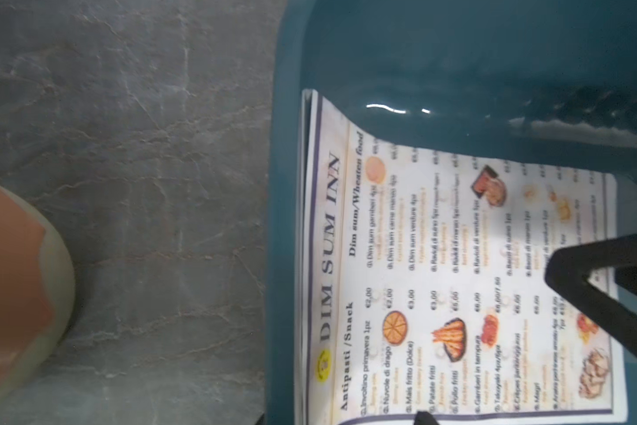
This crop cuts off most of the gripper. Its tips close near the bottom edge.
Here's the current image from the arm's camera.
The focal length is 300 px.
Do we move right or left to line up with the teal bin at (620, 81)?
Right.
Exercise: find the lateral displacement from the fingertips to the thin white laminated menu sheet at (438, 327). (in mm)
Right by 47 millimetres.
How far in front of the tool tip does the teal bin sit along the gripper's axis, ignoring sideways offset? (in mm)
97 millimetres.
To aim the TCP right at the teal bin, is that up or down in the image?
Up.
